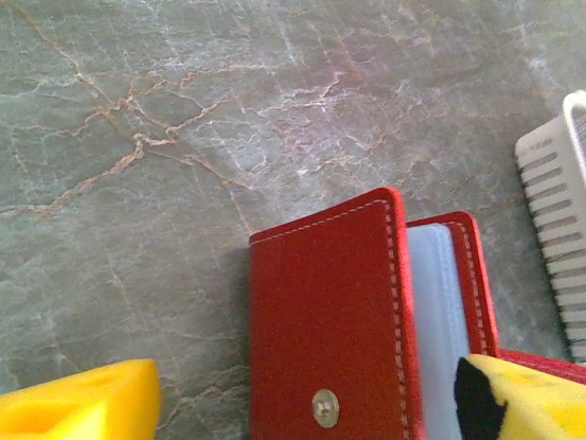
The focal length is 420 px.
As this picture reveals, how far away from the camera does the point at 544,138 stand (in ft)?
0.803

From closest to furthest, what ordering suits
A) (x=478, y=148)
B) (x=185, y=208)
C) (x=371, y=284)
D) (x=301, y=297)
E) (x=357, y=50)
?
1. (x=371, y=284)
2. (x=301, y=297)
3. (x=185, y=208)
4. (x=357, y=50)
5. (x=478, y=148)

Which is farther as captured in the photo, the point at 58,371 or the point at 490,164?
the point at 490,164

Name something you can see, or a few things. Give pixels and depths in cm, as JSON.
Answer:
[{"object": "white tray", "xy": [558, 234], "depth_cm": 23.8}, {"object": "card holder", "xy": [325, 330], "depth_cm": 11.2}]

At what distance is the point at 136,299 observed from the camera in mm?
135

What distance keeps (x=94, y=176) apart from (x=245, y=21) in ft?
0.332

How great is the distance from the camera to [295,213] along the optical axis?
173mm

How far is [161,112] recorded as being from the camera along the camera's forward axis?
0.157m

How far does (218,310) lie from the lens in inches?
5.78

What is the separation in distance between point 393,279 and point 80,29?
0.464ft

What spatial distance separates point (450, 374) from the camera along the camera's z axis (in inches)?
4.45

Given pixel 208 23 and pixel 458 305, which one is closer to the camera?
pixel 458 305

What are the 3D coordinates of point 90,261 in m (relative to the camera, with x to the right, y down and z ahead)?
(-0.064, 0.013, 0.131)

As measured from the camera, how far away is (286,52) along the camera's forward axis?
0.197 metres

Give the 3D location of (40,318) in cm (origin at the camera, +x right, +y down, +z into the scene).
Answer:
(-7.3, 2.9, 12.1)

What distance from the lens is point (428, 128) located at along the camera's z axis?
0.763 ft

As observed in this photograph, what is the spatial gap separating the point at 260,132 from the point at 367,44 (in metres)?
0.095

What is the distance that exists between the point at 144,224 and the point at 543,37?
1.177 feet
